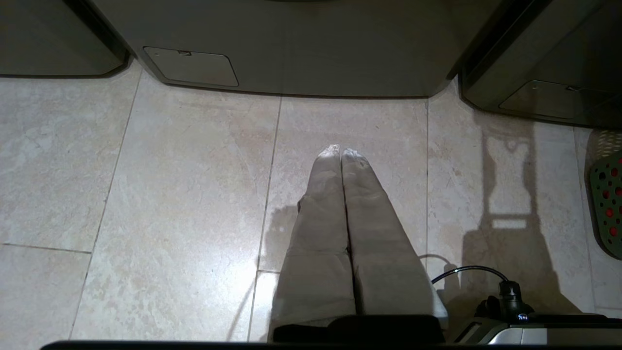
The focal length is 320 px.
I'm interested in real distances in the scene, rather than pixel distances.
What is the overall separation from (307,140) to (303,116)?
0.06m

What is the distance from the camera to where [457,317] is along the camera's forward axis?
60.9 centimetres

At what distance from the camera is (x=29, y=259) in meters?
0.64

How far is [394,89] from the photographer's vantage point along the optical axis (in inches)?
26.40

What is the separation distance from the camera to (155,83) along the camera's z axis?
0.72 metres

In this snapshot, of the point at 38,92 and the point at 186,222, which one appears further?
the point at 38,92

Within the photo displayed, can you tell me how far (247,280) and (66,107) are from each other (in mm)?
555

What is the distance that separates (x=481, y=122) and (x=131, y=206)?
77.0 cm

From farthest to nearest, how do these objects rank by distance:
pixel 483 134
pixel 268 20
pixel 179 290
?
pixel 483 134
pixel 179 290
pixel 268 20

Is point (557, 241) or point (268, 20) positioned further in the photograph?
point (557, 241)

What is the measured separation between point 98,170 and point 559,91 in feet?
3.04

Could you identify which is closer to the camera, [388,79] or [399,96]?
[388,79]

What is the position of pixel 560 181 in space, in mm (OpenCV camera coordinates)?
(529, 11, 682)

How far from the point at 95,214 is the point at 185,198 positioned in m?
0.19

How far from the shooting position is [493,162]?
0.69 m

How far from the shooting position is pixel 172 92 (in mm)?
720

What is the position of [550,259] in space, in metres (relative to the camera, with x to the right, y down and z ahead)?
(0.479, 0.168, 0.641)

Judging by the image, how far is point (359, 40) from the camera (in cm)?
52.7

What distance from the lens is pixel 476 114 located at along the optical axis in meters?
0.72

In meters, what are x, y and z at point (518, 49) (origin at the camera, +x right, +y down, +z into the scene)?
(0.345, -0.211, 0.536)

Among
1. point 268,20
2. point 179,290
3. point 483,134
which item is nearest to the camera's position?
point 268,20

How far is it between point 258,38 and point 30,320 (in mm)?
681

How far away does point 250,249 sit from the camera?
0.64 meters
